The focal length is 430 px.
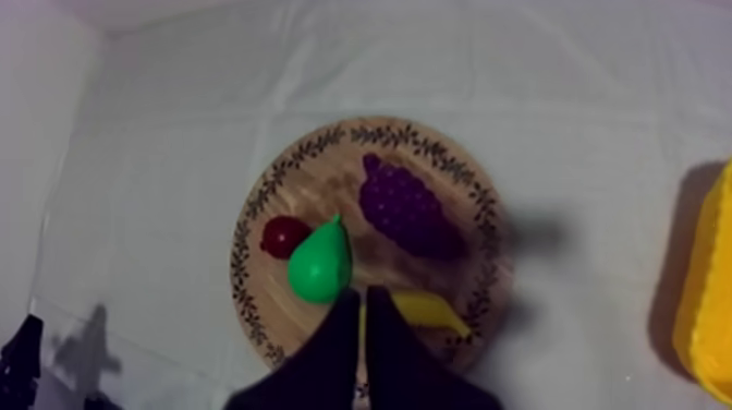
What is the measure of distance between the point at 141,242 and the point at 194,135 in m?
0.169

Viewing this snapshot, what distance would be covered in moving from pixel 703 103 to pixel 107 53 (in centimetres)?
97.3

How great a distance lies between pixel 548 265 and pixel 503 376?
11.2 cm

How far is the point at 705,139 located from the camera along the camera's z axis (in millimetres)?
347

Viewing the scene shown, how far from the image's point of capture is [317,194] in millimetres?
457

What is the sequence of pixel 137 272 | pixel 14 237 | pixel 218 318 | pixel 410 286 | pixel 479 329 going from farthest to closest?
pixel 14 237, pixel 137 272, pixel 218 318, pixel 410 286, pixel 479 329

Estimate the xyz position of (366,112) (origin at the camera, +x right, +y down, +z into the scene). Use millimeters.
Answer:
(-13, -104, 464)

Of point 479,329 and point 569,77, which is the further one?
point 569,77

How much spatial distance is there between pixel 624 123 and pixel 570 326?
21.3 centimetres

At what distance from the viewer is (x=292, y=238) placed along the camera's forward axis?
1.357 ft

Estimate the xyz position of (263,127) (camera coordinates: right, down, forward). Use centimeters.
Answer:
(-14.1, -9.8, 50.2)

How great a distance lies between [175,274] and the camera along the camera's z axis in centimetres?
49.7

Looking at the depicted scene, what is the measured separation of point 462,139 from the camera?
42.6 centimetres

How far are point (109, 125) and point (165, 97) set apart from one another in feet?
0.466

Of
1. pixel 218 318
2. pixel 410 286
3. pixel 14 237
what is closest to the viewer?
pixel 410 286

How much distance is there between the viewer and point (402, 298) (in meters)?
0.372

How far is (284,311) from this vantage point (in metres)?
0.433

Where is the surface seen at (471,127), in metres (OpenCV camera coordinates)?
(0.096, -0.082, 0.426)

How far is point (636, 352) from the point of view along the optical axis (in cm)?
32.8

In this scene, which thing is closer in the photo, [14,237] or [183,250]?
[183,250]

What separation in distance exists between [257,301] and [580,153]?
37.3 cm

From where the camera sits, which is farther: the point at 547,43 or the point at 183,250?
the point at 183,250

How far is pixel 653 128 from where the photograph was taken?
1.208 ft
